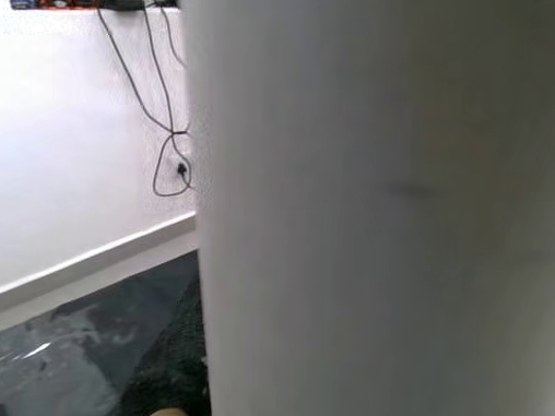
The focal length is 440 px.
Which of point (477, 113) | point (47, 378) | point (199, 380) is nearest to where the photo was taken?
point (477, 113)

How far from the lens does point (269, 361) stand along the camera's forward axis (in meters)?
0.060

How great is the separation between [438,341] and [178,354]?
43 mm

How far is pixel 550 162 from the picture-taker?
48 mm

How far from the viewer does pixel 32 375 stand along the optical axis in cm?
93.5

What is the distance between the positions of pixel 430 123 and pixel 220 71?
0.026 meters

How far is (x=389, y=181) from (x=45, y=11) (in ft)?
4.198

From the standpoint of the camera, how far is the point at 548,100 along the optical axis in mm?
47

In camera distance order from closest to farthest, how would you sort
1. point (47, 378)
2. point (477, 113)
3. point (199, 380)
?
point (477, 113) → point (199, 380) → point (47, 378)

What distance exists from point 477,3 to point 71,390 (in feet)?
3.466

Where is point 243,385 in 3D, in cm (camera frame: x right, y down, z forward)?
(-0.5, 2.6, 6.4)

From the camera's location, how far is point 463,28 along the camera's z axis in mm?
46

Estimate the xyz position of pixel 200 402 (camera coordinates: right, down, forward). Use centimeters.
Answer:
(-1.2, 3.1, 6.9)

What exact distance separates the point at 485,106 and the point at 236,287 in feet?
0.124

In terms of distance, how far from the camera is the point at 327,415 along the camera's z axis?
0.197 ft

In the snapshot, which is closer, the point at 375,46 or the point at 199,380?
the point at 375,46

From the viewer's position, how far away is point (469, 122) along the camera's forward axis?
48 mm

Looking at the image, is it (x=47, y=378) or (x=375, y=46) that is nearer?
(x=375, y=46)

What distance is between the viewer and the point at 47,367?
37.65 inches

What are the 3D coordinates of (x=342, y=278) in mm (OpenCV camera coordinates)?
(8, 9, 53)

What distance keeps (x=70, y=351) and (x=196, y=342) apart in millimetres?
1086

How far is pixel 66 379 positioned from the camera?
0.934 m

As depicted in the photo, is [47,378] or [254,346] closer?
[254,346]
